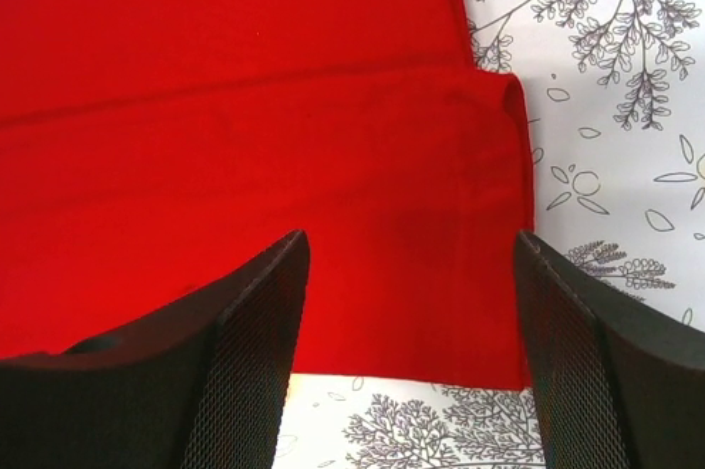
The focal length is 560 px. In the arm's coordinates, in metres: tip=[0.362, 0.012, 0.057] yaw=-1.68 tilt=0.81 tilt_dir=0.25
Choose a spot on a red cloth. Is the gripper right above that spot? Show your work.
Red cloth: pixel (216, 60)
Where the gripper would land: (453, 215)
Error right in the image: about -0.092 m
Error up in the image: about 0.053 m
Image right, in the arm's axes = (cos(yaw), sin(yaw)) = (cos(-1.68), sin(-1.68)) = (-0.109, -0.994)
Image up, in the arm's axes = (-sin(yaw), cos(yaw)) = (0.994, -0.109)
Move = error right * image right + error up * image up = -0.092 * (-0.109, -0.994) + 0.053 * (0.994, -0.109) = (0.063, 0.086) m
Goal = tip + move = (0.362, 0.012) + (0.063, 0.086) = (0.425, 0.098) m
Distance to move = sqrt(0.063^2 + 0.086^2) = 0.107 m
Lined up (within 0.02 m)? 0.107 >= 0.02, so no
